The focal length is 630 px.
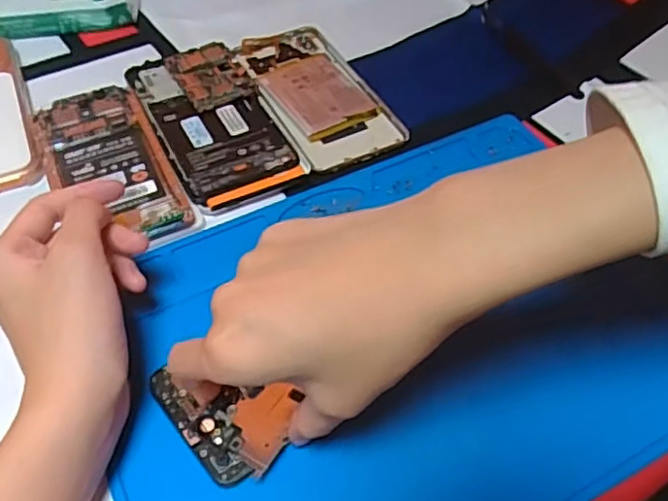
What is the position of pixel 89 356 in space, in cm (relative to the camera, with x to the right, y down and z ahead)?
(-10.1, 4.4, 26.3)

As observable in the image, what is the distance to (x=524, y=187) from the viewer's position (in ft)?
0.679

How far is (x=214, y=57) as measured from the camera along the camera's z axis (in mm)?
464

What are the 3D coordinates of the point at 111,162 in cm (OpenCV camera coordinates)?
(-14.0, -5.5, 39.9)

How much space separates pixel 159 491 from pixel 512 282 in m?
0.187

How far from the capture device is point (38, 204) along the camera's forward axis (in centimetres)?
31.3

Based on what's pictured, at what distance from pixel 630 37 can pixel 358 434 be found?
1.360ft

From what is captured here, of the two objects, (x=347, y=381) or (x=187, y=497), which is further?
(x=187, y=497)

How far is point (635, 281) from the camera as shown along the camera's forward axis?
34.8 centimetres

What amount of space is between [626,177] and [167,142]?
0.976ft

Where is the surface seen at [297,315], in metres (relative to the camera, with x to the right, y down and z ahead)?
(-0.013, 0.023, 0.224)

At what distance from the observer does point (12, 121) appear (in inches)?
17.18

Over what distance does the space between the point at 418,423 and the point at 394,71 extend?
277mm

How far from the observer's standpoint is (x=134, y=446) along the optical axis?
29.8 centimetres

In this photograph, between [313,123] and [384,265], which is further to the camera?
[313,123]

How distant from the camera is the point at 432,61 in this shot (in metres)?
0.482

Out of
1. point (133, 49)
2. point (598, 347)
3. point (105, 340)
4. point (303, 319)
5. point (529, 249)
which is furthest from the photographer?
point (133, 49)

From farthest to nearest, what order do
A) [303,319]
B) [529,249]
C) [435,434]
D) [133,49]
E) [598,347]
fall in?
[133,49] > [598,347] > [435,434] > [303,319] > [529,249]

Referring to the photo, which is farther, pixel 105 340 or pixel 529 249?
pixel 105 340

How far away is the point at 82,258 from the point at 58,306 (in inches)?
0.88

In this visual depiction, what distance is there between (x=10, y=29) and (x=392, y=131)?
0.318 meters

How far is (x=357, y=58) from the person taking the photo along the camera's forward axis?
0.489m

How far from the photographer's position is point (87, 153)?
1.327 feet
